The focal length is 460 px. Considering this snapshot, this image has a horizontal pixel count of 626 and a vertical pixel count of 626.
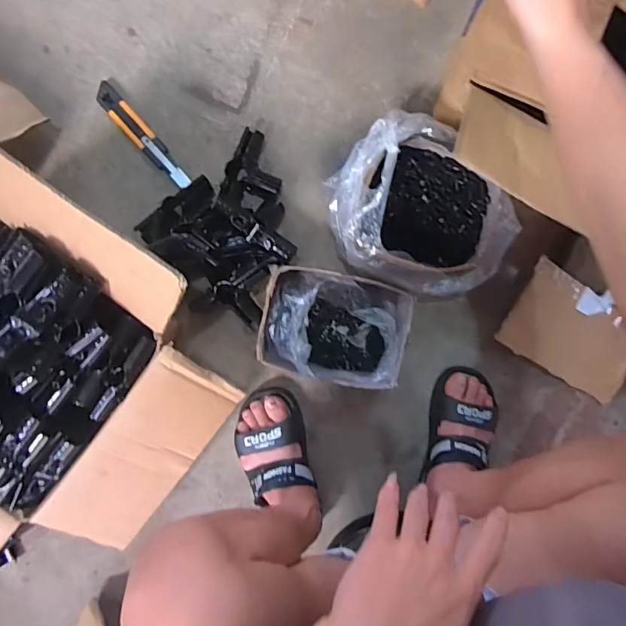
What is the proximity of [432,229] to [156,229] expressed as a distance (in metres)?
0.41

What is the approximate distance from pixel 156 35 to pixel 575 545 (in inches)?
32.17

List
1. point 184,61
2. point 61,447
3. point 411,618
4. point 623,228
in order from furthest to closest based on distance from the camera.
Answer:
1. point 184,61
2. point 61,447
3. point 623,228
4. point 411,618

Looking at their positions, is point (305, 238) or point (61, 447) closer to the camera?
point (61, 447)

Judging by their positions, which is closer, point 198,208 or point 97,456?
point 97,456

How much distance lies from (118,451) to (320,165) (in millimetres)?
502

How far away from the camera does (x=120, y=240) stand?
47.8 cm

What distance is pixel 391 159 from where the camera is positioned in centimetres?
59.2

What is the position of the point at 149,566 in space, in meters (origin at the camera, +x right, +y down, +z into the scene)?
(-0.128, 0.199, 0.363)

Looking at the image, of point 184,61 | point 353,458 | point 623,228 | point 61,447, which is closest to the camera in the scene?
point 623,228

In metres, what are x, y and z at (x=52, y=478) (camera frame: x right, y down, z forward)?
(-0.349, 0.221, 0.619)

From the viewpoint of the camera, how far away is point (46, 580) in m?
0.76

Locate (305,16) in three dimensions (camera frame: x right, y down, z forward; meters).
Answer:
(-0.012, -0.439, 0.686)

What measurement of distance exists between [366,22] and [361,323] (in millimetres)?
448

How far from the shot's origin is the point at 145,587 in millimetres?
352

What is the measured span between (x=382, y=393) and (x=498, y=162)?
0.40 meters

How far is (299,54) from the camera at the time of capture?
690 mm

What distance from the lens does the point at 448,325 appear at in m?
0.75

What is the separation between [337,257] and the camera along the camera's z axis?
71.5cm

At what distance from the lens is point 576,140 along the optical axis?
1.178ft

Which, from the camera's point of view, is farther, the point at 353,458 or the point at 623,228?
the point at 353,458

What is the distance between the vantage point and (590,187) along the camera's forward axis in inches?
14.08

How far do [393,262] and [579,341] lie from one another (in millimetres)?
365
